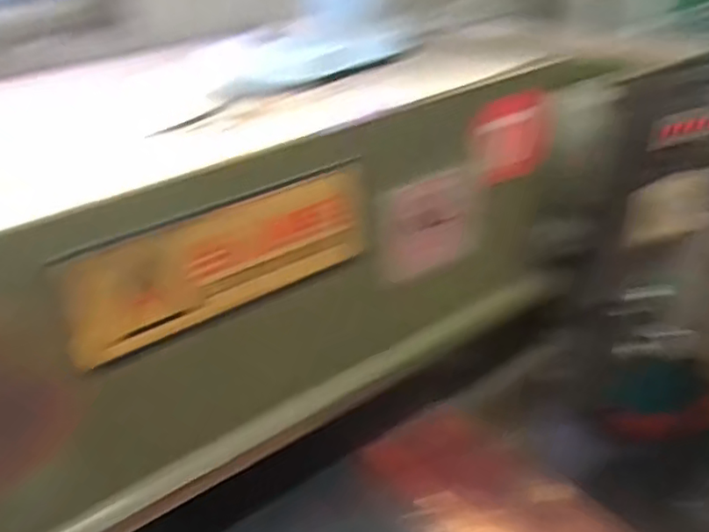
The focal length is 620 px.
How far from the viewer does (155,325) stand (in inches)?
20.47

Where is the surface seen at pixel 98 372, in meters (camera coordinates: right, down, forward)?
(-0.213, 0.089, 0.507)

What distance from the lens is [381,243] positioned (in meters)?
0.656

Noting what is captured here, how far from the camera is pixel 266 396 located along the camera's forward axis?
0.627 meters

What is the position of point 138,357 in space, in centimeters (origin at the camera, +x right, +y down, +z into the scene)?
(-18.6, 7.9, 52.7)

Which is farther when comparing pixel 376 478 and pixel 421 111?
pixel 376 478

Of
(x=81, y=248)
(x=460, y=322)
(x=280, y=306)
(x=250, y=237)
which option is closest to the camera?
(x=81, y=248)

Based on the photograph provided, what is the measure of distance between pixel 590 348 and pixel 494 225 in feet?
1.190

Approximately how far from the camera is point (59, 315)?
18.43 inches

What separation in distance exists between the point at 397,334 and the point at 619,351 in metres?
0.470

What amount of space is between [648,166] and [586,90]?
185mm

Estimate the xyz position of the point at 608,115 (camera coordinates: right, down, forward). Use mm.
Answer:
(300, -178, 758)

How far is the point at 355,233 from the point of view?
2.065 ft

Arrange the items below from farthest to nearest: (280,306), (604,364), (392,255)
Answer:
(604,364) → (392,255) → (280,306)

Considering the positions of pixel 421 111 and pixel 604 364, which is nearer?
pixel 421 111

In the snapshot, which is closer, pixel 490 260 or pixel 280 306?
pixel 280 306

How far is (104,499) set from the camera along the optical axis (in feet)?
1.811

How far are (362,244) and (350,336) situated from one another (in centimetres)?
10.4

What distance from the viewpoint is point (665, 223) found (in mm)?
914

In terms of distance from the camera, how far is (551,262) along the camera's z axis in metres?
0.784

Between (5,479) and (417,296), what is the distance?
0.438 metres

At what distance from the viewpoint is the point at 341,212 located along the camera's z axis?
1.992ft

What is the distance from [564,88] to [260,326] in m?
0.441
